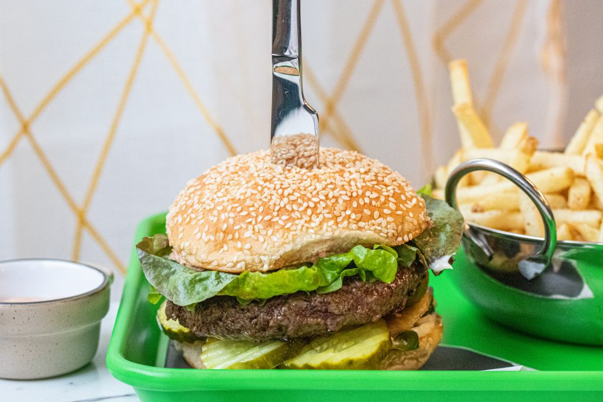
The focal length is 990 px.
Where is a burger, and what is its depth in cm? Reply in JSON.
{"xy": [301, 266], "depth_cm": 40.5}
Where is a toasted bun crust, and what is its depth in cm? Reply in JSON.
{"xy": [291, 211], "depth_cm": 40.7}
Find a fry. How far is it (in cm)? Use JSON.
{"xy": [538, 178], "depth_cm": 49.6}
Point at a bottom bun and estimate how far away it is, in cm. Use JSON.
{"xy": [387, 362], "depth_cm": 42.0}
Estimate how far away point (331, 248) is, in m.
0.406
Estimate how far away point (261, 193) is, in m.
0.415
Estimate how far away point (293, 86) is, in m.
0.429
